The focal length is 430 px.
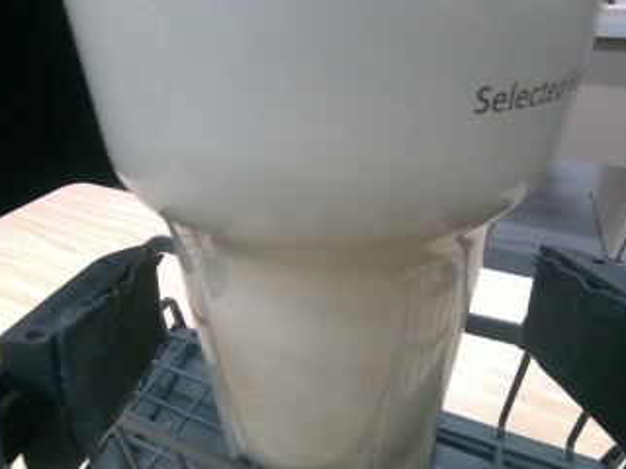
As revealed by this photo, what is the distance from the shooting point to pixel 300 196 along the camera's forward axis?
61 millimetres

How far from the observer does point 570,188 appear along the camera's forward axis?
1.893 meters

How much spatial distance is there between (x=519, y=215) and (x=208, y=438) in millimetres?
1738

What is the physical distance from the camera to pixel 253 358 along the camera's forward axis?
98 mm

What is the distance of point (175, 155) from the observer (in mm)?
63

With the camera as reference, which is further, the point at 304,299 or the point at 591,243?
the point at 591,243

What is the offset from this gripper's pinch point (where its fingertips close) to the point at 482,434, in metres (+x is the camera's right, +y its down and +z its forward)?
(0.073, 0.088, 0.088)

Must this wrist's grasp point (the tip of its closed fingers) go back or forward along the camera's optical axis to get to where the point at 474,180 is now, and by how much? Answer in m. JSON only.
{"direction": "back", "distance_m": 0.048}

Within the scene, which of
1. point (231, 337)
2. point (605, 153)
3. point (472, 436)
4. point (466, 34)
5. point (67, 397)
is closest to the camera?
point (466, 34)

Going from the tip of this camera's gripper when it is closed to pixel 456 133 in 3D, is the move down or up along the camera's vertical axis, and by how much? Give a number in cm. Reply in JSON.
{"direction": "up", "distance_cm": 2.0}

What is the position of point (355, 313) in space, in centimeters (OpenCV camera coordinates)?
(0.8, 1.6, 8.5)

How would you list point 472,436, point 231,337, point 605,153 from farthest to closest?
point 605,153 → point 472,436 → point 231,337

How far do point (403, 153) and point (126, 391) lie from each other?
6.6 cm

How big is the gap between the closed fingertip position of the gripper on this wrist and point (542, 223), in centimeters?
177.3

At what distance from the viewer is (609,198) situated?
5.189ft

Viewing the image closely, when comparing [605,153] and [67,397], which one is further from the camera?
[605,153]

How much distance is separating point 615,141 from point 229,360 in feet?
5.044

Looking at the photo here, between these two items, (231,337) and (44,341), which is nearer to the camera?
(44,341)

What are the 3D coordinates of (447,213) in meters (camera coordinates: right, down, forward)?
(0.021, -0.003, 0.067)

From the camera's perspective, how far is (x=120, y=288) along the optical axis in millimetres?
76

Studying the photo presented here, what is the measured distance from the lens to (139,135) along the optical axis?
6.5 centimetres

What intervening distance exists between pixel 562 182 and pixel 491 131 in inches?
86.23

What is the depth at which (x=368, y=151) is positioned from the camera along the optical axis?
0.174 ft

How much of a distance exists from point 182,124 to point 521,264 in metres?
1.563

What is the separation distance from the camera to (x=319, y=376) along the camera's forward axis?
0.095 meters

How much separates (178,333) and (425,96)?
0.239 meters

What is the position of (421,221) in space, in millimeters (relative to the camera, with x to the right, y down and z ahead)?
(17, -2, 66)
